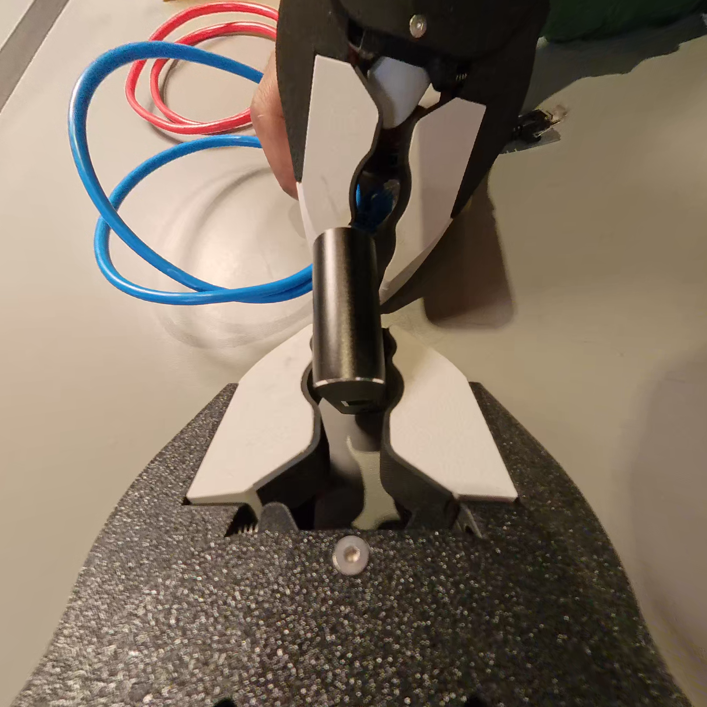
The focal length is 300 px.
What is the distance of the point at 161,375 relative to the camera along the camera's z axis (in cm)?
17.1

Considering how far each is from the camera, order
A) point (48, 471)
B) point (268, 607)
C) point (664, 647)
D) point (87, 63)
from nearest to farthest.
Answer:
point (268, 607), point (664, 647), point (48, 471), point (87, 63)

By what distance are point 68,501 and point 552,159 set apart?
1.117 ft

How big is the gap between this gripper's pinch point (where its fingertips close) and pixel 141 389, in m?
0.127

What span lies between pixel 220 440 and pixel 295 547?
0.116 ft

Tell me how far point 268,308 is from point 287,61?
109 mm

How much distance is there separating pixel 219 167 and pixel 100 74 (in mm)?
90

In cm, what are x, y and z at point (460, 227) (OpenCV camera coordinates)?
(6.5, -7.7, 18.1)

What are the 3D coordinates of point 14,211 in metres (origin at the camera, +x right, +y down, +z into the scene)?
(-0.259, -0.108, 0.226)

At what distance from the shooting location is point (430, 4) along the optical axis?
0.326ft

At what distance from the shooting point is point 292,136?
11.7 cm

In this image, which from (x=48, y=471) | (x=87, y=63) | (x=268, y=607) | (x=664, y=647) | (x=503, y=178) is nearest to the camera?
(x=268, y=607)

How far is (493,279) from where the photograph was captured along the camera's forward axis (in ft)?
0.550

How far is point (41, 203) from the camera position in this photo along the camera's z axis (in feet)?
0.740

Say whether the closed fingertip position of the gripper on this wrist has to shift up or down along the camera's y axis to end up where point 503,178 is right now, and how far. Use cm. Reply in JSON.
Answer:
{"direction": "up", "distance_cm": 10.1}

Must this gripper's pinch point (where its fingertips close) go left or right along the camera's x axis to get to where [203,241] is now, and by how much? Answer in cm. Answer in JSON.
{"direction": "left", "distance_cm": 10.0}

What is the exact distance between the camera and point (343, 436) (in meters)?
0.150

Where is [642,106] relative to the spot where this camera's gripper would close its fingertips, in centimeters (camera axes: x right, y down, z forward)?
(18.9, -15.1, 5.0)

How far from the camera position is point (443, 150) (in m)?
0.122

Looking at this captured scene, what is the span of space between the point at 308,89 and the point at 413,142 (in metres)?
0.044

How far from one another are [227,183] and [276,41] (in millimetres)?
126

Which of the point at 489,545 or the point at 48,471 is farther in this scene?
the point at 48,471

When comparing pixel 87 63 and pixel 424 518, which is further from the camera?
pixel 87 63

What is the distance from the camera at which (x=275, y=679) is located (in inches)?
1.49

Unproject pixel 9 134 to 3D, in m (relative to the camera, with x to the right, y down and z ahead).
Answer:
(-0.297, -0.190, 0.257)

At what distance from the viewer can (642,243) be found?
164 mm

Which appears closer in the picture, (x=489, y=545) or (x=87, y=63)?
(x=489, y=545)
